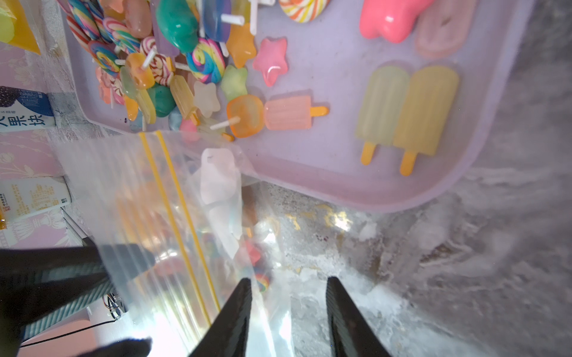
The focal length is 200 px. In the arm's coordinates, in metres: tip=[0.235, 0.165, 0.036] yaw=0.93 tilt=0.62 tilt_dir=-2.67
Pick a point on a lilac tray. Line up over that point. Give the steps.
Lilac tray: pixel (308, 161)
Going straight down, the gripper lands at: (313, 257)
Gap right in the picture ≈ -0.002 m
Gap up in the picture ≈ 0.055 m
Picture right, in the arm's axes = (cos(yaw), sin(yaw)) = (cos(0.93), sin(0.93)) = (0.598, 0.802)
Picture up, in the arm's axes = (-sin(yaw), cos(yaw)) = (-0.802, 0.598)
Move = gap right × picture right + gap up × picture up = -0.002 × (0.598, 0.802) + 0.055 × (-0.802, 0.598) = (-0.045, 0.031) m
Goal = tip + move = (0.235, 0.165) + (-0.045, 0.031) = (0.190, 0.196) m
Length of the move = √((-0.045)² + 0.031²) = 0.055 m
Lined up already (within 0.02 m)? 0.055 ≥ 0.02, so no
